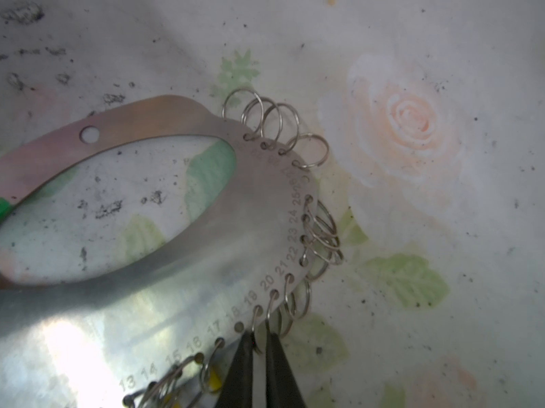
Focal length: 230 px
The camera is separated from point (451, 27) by 18 cm.
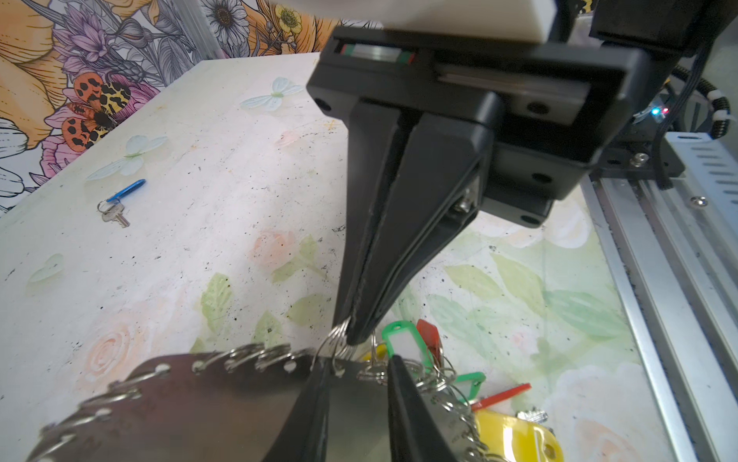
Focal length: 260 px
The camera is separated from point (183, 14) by 59 cm.
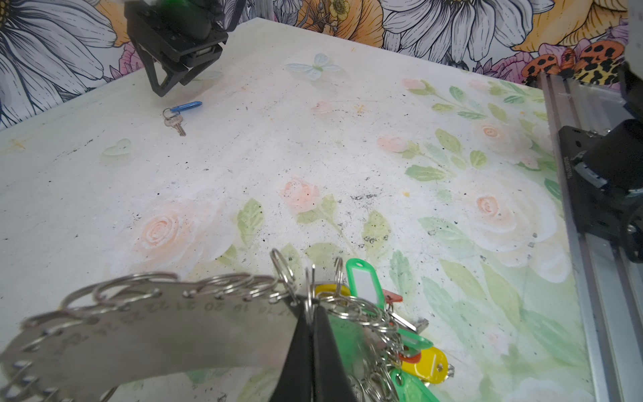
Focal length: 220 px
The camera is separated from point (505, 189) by 28 cm.
